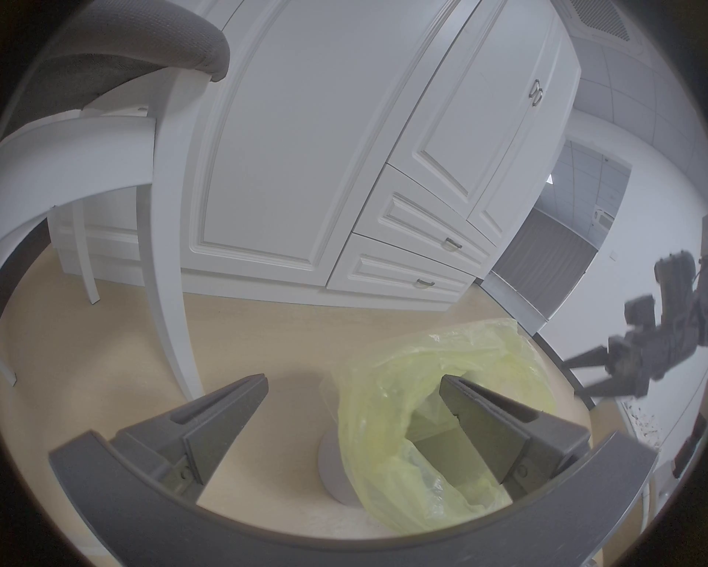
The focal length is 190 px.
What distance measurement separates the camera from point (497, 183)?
0.539 metres

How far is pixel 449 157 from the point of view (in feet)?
1.368

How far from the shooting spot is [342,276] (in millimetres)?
547

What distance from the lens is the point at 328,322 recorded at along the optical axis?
564mm

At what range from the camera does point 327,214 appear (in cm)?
41.3

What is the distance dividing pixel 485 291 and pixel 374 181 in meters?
2.536

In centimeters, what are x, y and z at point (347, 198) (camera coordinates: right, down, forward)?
(-1.2, -19.1, 40.6)

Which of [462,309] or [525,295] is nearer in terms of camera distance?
[462,309]

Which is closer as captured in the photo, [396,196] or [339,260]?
[396,196]

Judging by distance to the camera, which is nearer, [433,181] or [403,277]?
[433,181]

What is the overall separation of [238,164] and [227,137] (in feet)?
0.176

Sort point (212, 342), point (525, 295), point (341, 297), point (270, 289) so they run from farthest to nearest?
point (525, 295), point (341, 297), point (270, 289), point (212, 342)

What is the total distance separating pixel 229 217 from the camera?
33.2 cm

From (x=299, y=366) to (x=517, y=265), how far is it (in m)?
7.301

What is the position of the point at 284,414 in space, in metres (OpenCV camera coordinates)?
(-0.127, 0.242, 0.301)

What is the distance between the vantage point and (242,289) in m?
0.456

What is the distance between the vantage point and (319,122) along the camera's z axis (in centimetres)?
28.3

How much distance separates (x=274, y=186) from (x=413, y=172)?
1.056 feet

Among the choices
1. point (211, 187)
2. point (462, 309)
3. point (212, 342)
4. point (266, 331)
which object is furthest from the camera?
point (462, 309)

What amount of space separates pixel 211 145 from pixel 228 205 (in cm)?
11.7

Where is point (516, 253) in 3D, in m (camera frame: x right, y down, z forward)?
(5.451, -1.017, 5.121)

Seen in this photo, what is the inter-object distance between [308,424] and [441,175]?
2.165 feet

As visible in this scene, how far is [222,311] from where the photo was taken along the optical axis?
0.415 meters
